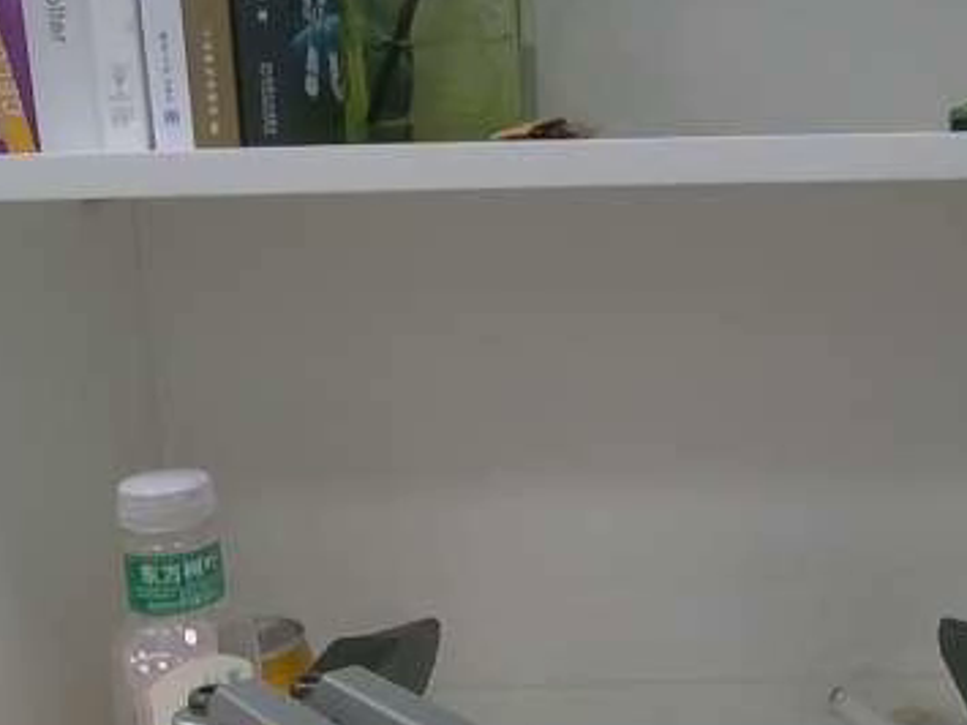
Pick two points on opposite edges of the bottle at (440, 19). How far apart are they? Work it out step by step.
True size ≈ 8.9 cm
Edges: (347, 22), (530, 18)
Size in the image = √((530 - 347)² + (22 - 18)²) = 183 px
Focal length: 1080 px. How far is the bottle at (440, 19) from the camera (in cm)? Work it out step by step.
Depth = focal length × true size / size in the image = 1080 × 8.9 / 183 = 52.5 cm
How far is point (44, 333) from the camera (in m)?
0.553
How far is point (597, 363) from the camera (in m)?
0.675
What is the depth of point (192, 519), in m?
0.471
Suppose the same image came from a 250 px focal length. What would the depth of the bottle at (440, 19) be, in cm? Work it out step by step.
Depth = focal length × true size / size in the image = 250 × 8.9 / 183 = 12.2 cm
